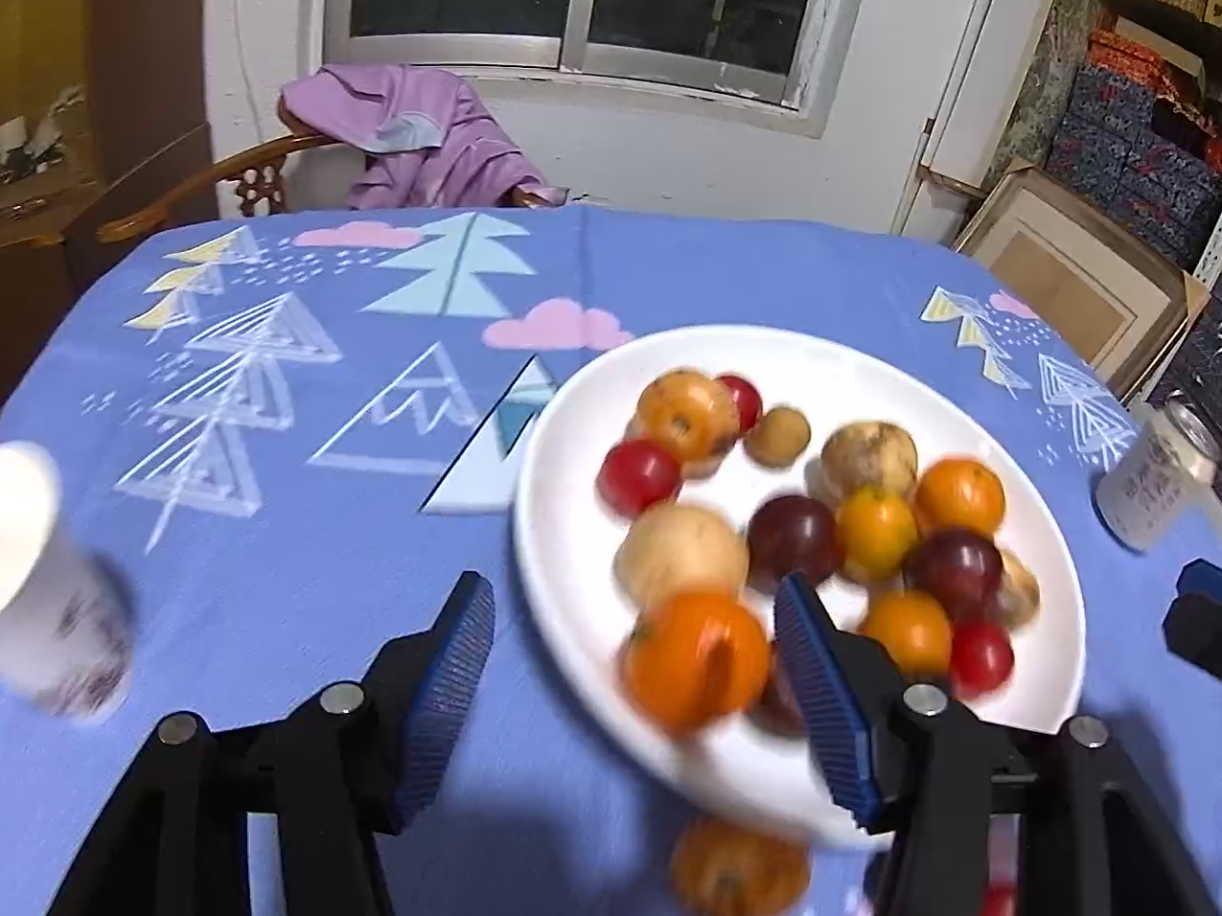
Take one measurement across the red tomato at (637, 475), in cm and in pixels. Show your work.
True size ~ 3.3 cm
Edges: (599, 496), (673, 456)
Apparent size = sqrt((673 - 599)**2 + (496 - 456)**2) = 84 px
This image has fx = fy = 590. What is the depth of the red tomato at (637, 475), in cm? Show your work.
Distance = focal length * true size / apparent size = 590 * 3.3 / 84 = 23.2 cm
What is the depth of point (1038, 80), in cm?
105.0
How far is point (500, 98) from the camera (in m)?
1.060
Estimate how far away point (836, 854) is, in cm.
15.4
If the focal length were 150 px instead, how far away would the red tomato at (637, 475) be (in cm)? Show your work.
Distance = focal length * true size / apparent size = 150 * 3.3 / 84 = 5.9 cm
